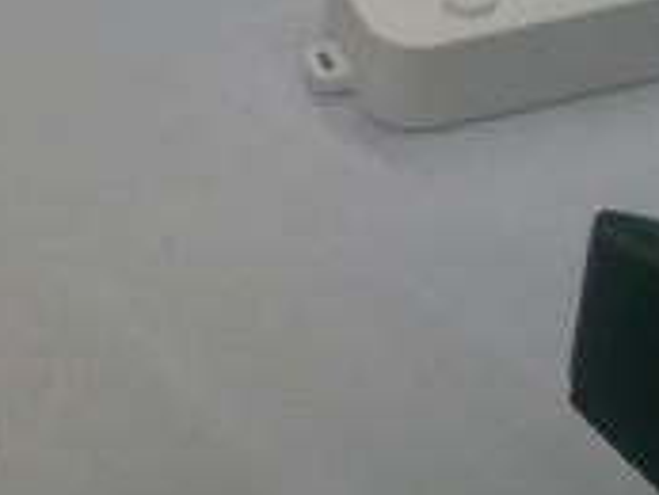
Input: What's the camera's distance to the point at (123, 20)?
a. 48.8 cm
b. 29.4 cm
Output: b. 29.4 cm
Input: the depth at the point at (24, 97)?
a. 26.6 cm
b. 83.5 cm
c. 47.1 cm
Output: a. 26.6 cm
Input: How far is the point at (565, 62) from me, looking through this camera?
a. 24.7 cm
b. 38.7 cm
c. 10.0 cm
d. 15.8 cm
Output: a. 24.7 cm
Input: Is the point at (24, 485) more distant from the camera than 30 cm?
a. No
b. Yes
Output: a. No
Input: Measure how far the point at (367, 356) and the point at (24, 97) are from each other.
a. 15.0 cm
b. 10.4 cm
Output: a. 15.0 cm
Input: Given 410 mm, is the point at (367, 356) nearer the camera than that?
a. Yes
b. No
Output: a. Yes
